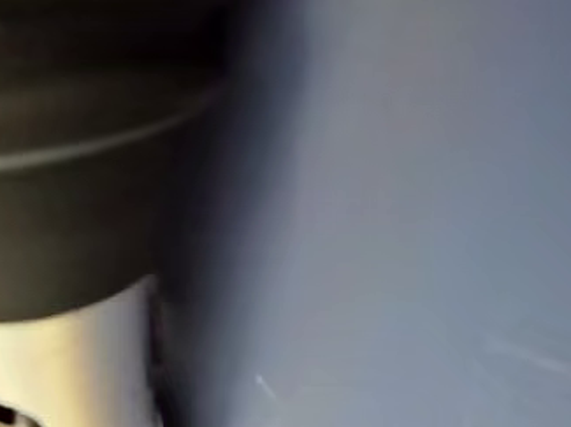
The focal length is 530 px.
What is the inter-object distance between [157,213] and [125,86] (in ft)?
0.079

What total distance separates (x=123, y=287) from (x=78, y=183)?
0.021 m

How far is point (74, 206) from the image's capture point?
80 mm

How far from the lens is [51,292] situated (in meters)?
0.088

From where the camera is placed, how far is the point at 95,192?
3.17 inches

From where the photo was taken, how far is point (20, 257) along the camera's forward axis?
0.084 metres

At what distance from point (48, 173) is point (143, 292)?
0.028 m

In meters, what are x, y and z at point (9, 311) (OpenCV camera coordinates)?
(-0.046, 0.016, 0.090)

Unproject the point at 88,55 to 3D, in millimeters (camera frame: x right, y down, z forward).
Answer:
(-27, -22, 71)

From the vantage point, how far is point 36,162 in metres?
0.074

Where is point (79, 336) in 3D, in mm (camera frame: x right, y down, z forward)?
(-35, 21, 93)

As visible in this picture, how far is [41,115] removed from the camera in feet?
0.233

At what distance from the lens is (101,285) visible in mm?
89

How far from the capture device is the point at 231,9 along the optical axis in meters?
0.083

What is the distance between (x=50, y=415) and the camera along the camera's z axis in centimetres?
10.0
